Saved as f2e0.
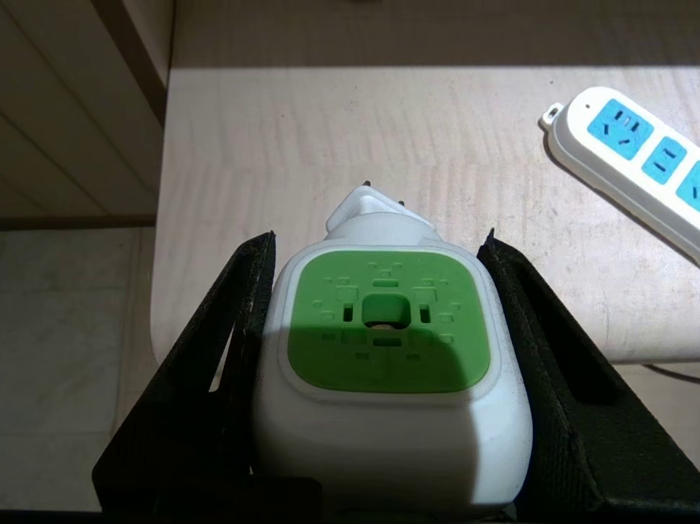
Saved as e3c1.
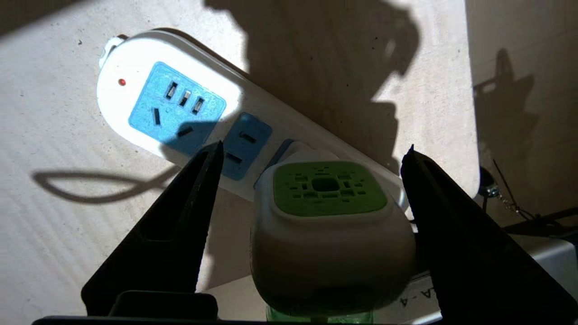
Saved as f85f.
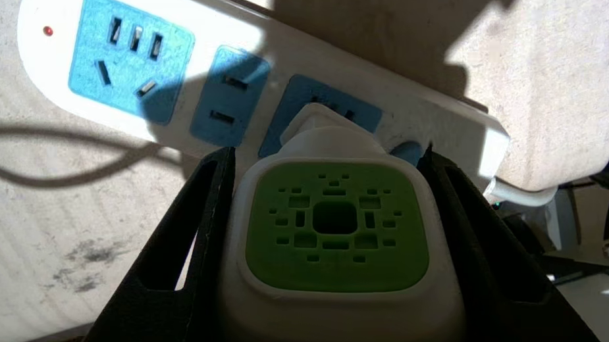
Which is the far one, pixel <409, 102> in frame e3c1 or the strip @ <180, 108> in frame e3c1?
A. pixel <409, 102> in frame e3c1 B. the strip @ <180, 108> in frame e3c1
A
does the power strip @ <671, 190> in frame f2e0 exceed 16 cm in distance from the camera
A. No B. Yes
B
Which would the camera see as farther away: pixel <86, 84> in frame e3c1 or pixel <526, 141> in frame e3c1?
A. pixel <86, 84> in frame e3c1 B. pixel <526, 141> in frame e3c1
B
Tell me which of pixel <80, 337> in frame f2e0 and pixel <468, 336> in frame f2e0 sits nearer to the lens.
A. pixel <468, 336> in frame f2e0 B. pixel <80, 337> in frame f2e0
A
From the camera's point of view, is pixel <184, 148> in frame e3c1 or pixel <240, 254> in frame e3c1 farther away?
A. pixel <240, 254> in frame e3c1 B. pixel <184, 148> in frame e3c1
A
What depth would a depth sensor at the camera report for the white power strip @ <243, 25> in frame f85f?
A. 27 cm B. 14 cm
B
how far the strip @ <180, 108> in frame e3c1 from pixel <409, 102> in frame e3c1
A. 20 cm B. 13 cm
B
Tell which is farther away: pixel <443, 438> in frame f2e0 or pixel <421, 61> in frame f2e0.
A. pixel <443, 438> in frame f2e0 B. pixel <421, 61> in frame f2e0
B
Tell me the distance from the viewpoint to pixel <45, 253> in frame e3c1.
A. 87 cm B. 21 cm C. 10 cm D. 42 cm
B
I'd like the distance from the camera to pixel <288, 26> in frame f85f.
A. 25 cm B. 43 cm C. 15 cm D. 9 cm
C
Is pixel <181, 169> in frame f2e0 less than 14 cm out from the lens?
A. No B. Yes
A
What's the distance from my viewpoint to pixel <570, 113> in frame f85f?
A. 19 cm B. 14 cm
A
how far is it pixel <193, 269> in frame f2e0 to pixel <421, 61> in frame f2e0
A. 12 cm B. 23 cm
B
